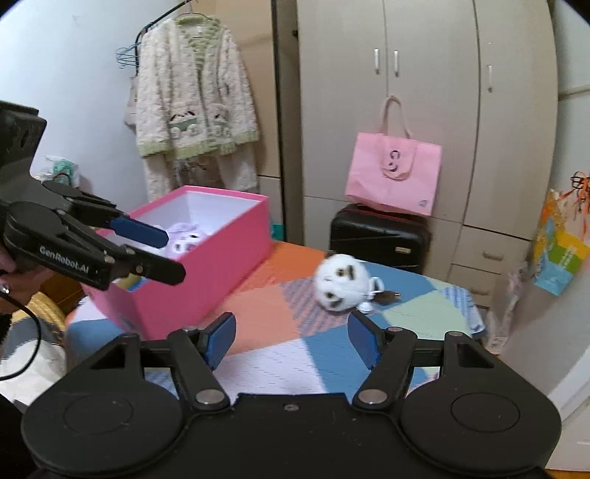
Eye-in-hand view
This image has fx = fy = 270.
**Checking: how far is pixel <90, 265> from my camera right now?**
It's 0.121 meters away.

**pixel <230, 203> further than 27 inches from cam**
nope

